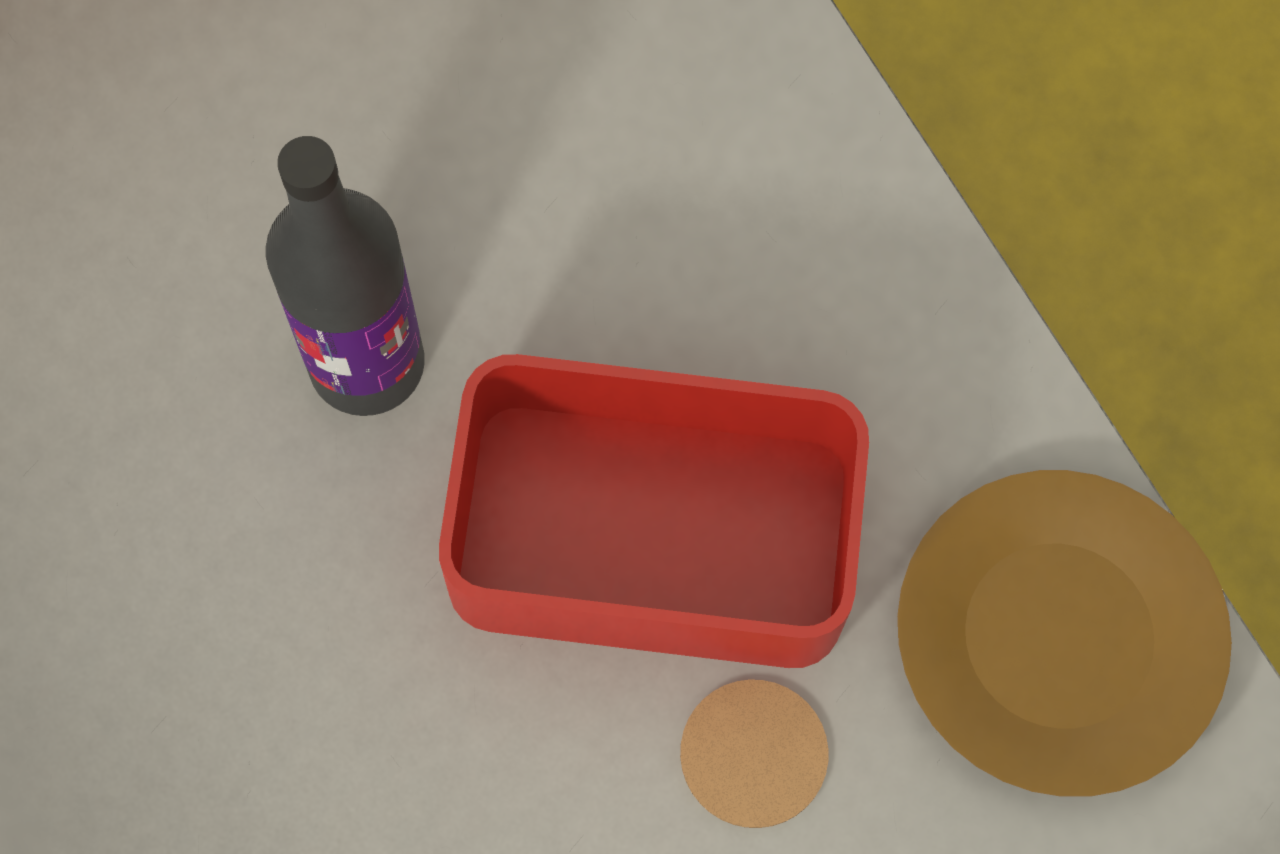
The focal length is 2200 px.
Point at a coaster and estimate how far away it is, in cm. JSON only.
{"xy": [754, 753], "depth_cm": 135.1}
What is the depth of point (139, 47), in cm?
150.1
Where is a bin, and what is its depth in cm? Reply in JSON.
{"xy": [654, 510], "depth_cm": 140.0}
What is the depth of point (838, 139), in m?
1.487
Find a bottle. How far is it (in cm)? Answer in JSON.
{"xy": [343, 286], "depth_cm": 123.1}
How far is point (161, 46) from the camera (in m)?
1.502
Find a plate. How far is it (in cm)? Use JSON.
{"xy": [1064, 633], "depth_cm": 137.7}
